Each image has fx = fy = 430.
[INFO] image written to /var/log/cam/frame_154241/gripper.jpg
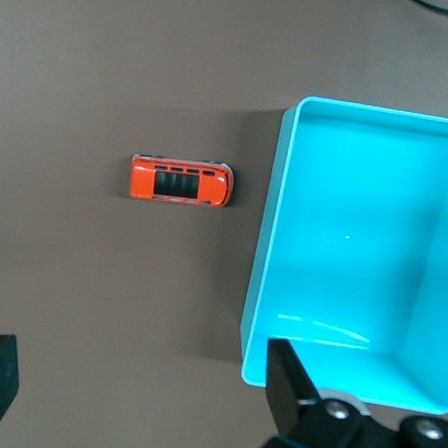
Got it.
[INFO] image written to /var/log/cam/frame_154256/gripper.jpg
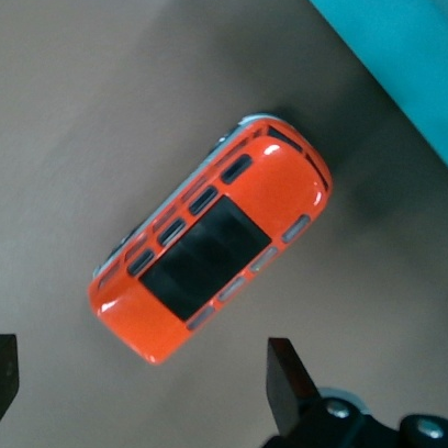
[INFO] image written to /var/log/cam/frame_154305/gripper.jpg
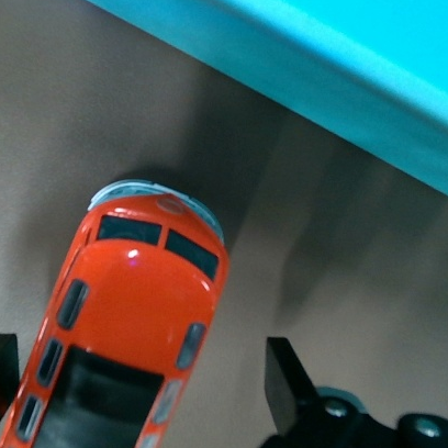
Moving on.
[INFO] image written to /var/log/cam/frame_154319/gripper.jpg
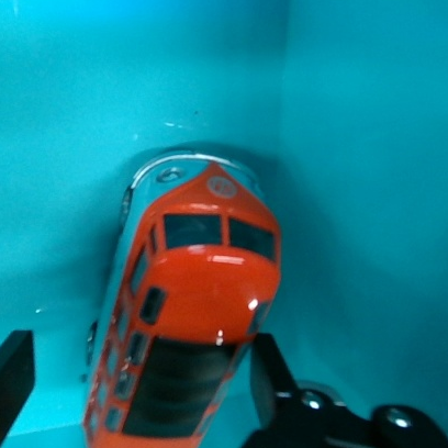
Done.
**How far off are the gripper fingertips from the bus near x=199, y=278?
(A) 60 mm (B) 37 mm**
(A) 60 mm

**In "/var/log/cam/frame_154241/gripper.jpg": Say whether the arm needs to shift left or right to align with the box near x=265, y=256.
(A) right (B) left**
(A) right

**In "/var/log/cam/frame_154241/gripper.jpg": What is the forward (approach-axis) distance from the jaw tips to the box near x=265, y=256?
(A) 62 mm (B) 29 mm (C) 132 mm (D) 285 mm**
(D) 285 mm

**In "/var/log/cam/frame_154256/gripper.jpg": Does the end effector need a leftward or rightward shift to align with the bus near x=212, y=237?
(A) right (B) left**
(A) right

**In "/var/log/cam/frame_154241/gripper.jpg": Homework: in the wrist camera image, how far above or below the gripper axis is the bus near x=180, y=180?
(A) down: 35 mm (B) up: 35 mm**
(B) up: 35 mm

